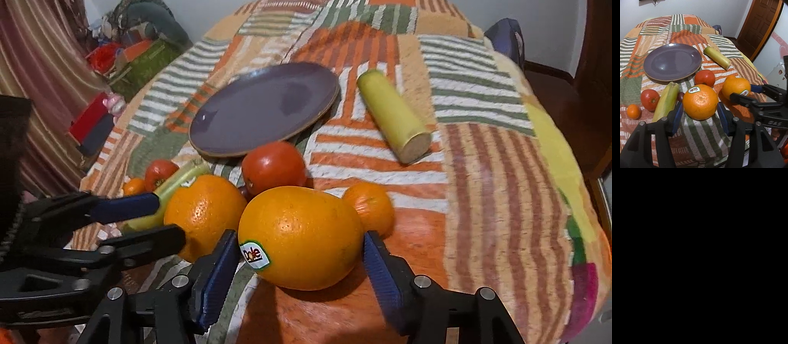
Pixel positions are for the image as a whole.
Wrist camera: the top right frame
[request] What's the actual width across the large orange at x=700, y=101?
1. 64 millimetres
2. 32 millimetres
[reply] 1
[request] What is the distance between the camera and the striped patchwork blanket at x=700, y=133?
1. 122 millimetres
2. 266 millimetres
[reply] 1
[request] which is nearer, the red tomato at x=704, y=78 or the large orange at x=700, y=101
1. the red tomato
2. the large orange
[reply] 2
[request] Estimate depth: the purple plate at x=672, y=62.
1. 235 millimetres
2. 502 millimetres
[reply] 1
